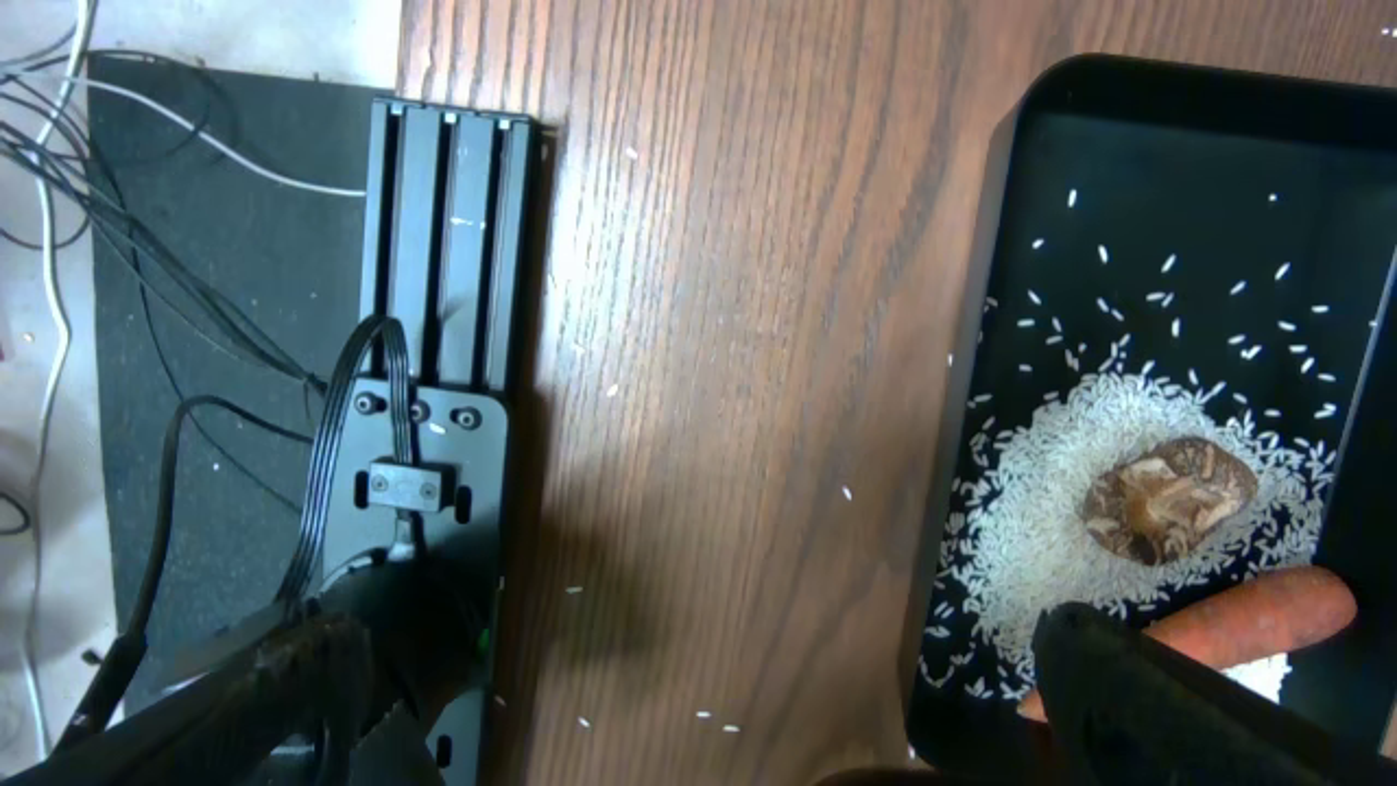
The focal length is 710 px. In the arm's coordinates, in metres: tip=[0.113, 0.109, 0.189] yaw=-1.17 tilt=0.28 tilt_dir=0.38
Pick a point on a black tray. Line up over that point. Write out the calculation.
Black tray: pixel (1230, 167)
Where the gripper would land: (698, 391)
Gap right in the picture ≈ 0.204 m
Gap up in the picture ≈ 0.091 m
Picture right, in the arm's axes = (cos(yaw), sin(yaw)) = (cos(-1.17), sin(-1.17)) = (0.390, -0.921)
Picture up, in the arm's axes = (-sin(yaw), cos(yaw)) = (0.921, 0.390)
Move = gap right × picture right + gap up × picture up = 0.204 × (0.390, -0.921) + 0.091 × (0.921, 0.390) = (0.163, -0.152) m
New position = tip + move = (0.113, 0.109) + (0.163, -0.152) = (0.276, -0.043) m
Length of the move = √(0.163² + (-0.152)²) = 0.223 m
Lined up already (within 0.02 m)? 0.223 ≥ 0.02, so no
